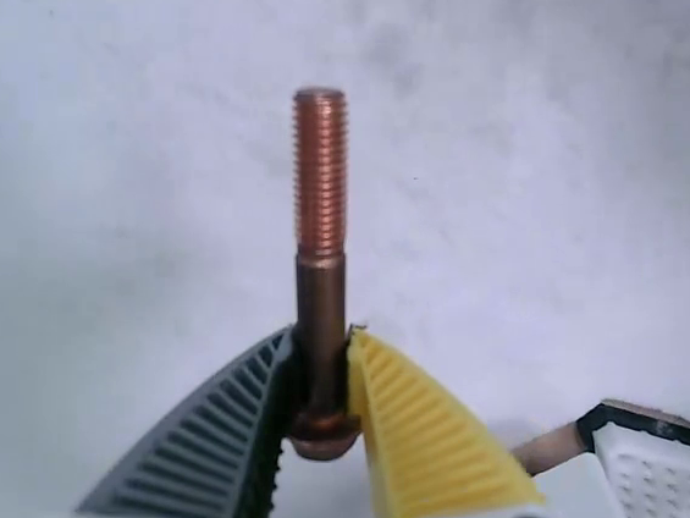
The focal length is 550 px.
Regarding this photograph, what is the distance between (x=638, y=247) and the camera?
0.707ft

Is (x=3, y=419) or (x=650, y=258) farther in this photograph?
(x=3, y=419)

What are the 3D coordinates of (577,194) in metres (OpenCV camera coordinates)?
(0.088, -0.024, 0.209)

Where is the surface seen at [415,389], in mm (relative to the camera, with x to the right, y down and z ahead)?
(14, 25, 107)

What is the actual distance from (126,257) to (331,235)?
14.6cm

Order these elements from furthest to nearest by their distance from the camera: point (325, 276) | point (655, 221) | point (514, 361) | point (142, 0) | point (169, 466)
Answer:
1. point (514, 361)
2. point (655, 221)
3. point (142, 0)
4. point (325, 276)
5. point (169, 466)

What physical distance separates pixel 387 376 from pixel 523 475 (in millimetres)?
32

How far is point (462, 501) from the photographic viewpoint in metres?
0.083

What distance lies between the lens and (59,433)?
25.6cm

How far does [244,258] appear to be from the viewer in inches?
8.76

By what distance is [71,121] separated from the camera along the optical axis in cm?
20.5

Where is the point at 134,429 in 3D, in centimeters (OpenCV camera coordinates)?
(-9.6, 7.8, 25.5)

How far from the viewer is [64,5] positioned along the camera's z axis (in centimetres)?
19.0

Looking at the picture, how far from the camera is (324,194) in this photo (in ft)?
0.335

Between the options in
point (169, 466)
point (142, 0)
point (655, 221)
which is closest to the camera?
point (169, 466)

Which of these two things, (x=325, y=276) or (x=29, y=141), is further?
(x=29, y=141)

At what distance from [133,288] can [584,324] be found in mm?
187

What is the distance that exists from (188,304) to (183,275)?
0.52 inches

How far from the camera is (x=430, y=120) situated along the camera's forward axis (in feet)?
0.657

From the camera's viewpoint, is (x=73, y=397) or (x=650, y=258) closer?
(x=650, y=258)

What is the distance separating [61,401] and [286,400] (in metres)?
0.184

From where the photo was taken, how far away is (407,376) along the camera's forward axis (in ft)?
0.361

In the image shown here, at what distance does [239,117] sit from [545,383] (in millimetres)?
168
